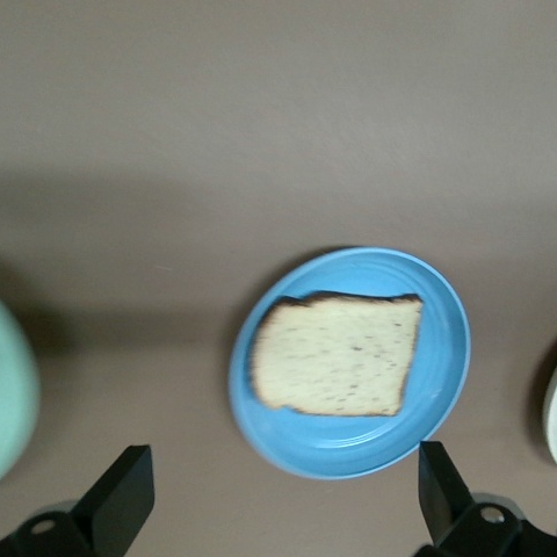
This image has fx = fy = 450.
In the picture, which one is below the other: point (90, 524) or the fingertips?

point (90, 524)

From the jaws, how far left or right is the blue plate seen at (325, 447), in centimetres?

1.7 cm to the right

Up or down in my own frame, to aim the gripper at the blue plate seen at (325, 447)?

down

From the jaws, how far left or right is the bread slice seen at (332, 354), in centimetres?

2.2 cm to the right

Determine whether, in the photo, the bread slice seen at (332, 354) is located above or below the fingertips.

above

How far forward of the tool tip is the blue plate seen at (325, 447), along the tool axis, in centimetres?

20.4 cm

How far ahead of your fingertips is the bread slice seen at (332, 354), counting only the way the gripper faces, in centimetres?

18.7 cm

